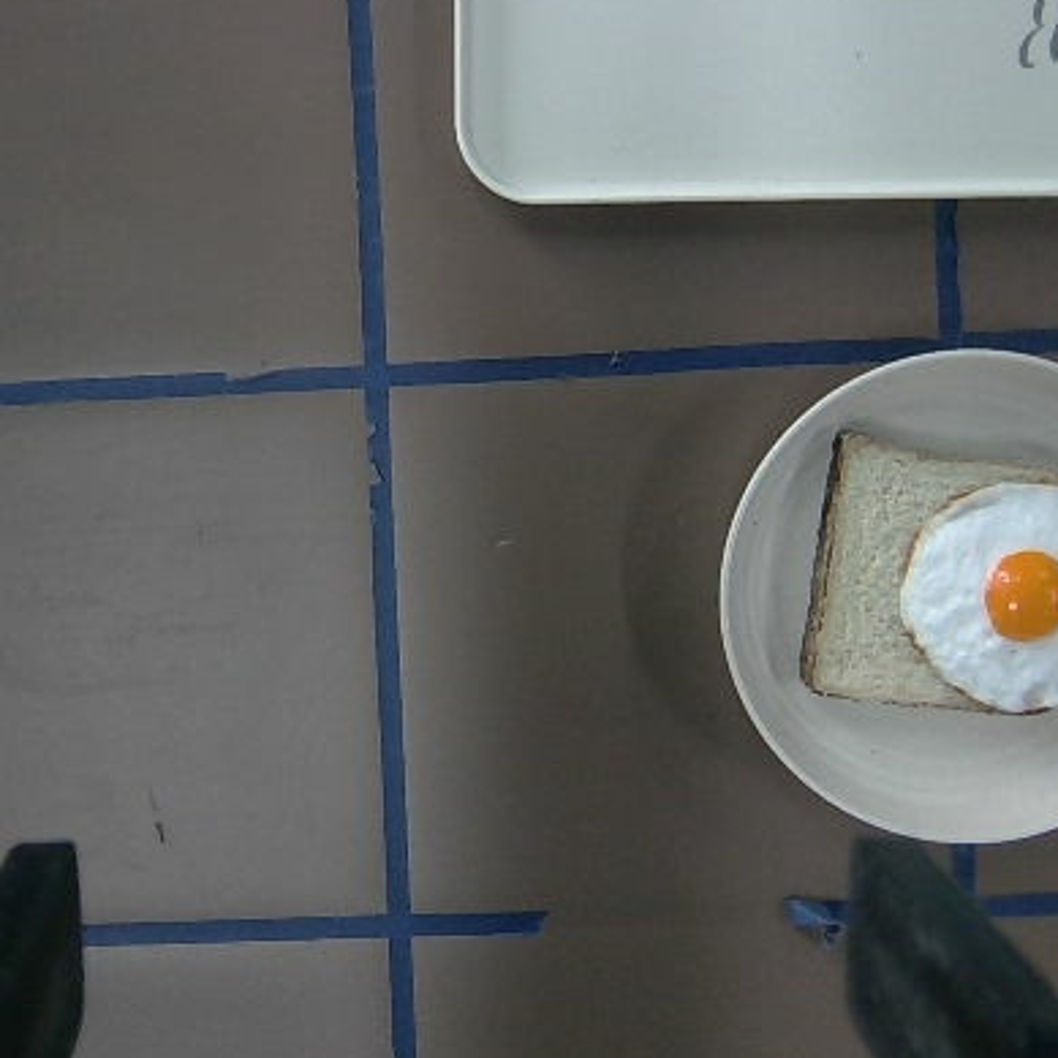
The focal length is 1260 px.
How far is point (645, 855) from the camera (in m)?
0.540
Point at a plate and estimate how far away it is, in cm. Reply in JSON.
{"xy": [942, 776], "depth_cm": 52.4}
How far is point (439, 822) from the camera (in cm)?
54.4
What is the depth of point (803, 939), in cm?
53.8
